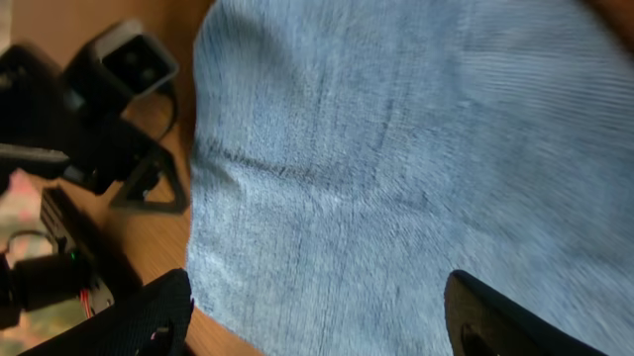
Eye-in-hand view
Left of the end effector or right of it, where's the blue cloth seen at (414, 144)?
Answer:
right
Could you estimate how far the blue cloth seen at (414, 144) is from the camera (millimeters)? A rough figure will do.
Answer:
178
